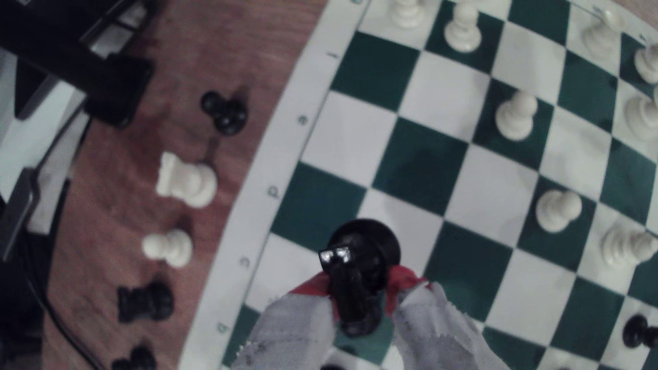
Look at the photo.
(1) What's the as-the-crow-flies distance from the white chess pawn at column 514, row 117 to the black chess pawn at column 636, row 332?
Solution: Approx. 131 millimetres
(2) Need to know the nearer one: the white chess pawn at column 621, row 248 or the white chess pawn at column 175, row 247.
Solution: The white chess pawn at column 621, row 248
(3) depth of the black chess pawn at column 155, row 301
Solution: Approx. 196 millimetres
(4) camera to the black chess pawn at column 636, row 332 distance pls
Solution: Approx. 151 millimetres
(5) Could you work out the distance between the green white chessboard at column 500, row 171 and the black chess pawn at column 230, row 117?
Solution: Approx. 137 millimetres
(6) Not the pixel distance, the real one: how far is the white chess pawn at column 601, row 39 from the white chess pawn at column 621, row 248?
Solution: Approx. 113 millimetres
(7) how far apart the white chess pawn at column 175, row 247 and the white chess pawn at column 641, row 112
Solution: Approx. 259 millimetres
